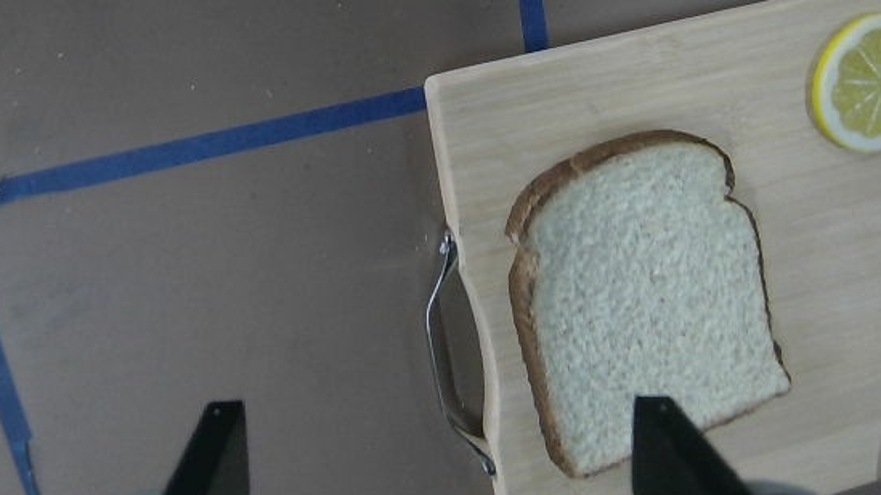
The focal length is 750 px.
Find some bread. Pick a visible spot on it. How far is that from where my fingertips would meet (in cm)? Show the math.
Where the fingertips would meet: pixel (435, 423), depth: about 16.0 cm
Bread: pixel (639, 290), depth: about 30.5 cm
Ahead = object depth - fingertip depth = 30.5 - 16.0 = 14.5 cm
Right of the fingertips: about 9.4 cm
Down from the fingertips: about -0.2 cm
Total distance = sqrt(ahead^2 + right^2 + down^2) = sqrt(14.5^2 + 9.4^2 + (-0.2)^2) = 17.3 cm
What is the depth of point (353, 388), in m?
0.320
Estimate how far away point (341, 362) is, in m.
0.316
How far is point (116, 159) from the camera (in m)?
0.284
